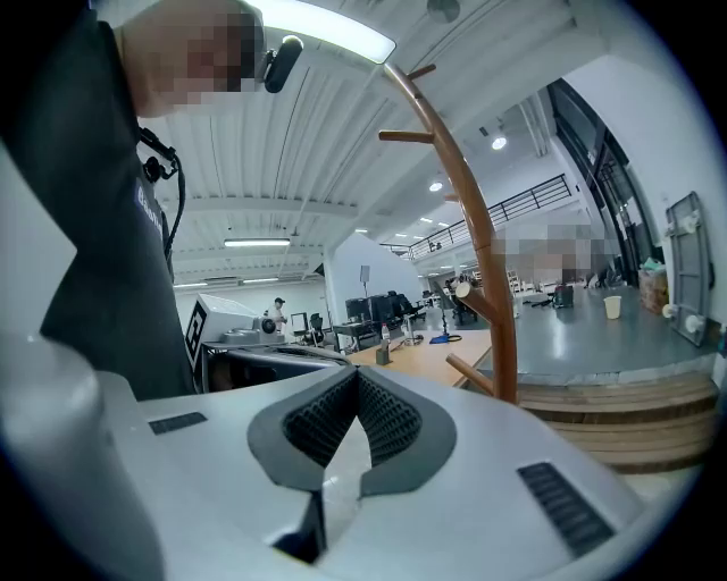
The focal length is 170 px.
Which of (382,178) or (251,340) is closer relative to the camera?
(251,340)

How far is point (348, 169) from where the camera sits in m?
1.93

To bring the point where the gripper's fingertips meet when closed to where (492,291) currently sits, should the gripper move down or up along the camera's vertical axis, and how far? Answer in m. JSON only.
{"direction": "up", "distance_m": 0.046}

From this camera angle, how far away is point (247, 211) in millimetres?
2178

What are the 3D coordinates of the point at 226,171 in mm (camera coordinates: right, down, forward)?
(-1542, -1308, 1451)

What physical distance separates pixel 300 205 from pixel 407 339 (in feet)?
7.61

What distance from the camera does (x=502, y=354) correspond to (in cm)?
16.5

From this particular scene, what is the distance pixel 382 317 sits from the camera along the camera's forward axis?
462.7 cm

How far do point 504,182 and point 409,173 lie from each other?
5209mm

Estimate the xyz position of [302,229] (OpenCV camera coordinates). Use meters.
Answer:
(-1.157, -1.112, 3.235)

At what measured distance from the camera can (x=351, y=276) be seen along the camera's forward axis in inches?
174.09

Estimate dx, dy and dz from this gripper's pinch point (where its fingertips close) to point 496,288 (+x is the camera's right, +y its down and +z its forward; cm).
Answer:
(16.6, -4.9, 6.3)

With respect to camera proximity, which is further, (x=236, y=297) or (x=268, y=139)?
(x=236, y=297)

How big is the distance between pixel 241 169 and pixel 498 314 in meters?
2.43

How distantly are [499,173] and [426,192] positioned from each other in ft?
8.61

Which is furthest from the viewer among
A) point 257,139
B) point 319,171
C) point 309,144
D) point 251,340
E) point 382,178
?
point 382,178

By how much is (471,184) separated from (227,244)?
124.39 inches

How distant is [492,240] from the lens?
0.558 ft

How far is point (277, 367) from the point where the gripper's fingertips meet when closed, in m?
0.06

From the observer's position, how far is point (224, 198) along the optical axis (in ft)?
5.95

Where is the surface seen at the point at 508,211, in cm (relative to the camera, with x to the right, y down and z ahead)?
(488.0, -244.8, 437.6)

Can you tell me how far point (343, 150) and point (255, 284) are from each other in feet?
13.89

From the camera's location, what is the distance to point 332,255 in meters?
4.18

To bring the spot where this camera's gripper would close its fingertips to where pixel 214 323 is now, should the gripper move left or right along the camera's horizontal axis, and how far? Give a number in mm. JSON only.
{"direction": "left", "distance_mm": 139}

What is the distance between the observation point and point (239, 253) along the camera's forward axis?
3.26 m

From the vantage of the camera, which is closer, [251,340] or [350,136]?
[251,340]

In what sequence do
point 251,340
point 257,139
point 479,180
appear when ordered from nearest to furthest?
1. point 251,340
2. point 257,139
3. point 479,180
